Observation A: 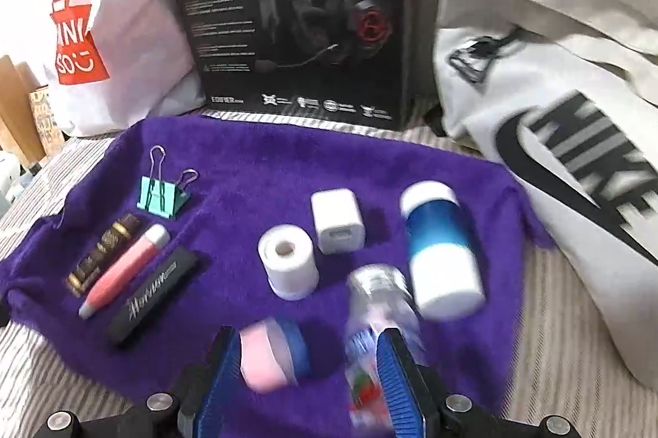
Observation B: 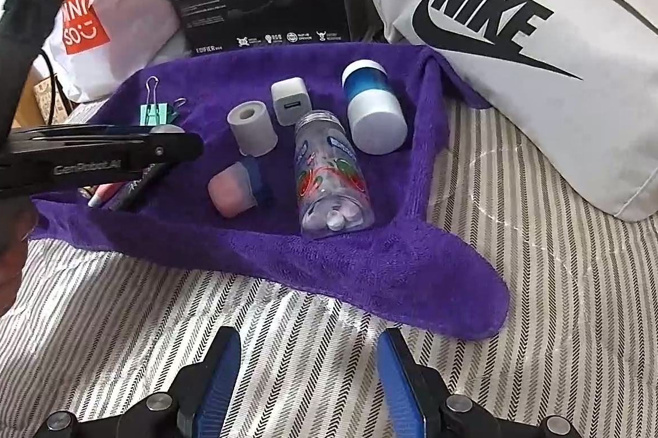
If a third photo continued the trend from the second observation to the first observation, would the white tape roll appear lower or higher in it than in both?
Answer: lower
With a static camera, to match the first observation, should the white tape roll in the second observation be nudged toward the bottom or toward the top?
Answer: toward the bottom
